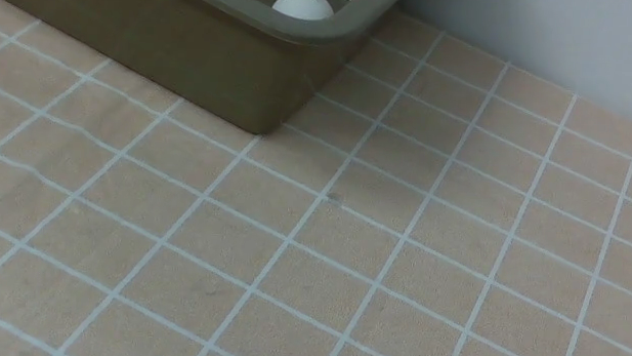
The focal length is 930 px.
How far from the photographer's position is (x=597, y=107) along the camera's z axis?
61.6 cm

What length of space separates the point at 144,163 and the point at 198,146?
3.3cm

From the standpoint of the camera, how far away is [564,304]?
0.466m

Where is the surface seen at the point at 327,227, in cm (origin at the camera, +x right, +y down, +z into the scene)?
(0.6, 2.5, 46.6)

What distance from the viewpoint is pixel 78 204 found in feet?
1.430

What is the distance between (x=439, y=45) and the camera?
62.6 centimetres

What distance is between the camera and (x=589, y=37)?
0.603 m

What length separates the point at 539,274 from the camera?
0.479 meters

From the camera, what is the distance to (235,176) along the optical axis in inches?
18.78

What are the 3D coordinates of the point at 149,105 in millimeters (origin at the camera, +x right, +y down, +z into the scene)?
(-90, -39, 502)

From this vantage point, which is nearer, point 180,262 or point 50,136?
point 180,262

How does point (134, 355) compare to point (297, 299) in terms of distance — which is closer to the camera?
point (134, 355)

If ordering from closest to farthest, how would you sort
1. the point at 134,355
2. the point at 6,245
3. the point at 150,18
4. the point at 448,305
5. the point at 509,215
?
the point at 134,355
the point at 6,245
the point at 448,305
the point at 150,18
the point at 509,215

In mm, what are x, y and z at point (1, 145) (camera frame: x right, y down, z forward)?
(-152, -16, 452)

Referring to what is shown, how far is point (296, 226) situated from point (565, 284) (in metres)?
0.143

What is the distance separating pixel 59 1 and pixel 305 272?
203mm

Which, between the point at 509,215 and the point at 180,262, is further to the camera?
the point at 509,215

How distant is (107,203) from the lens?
17.34 inches

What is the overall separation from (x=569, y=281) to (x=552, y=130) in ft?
0.431

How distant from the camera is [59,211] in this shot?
0.429 meters

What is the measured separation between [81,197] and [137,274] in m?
0.053

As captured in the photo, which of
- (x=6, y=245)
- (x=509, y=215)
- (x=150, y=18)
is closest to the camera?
(x=6, y=245)

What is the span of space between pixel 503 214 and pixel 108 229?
214 millimetres
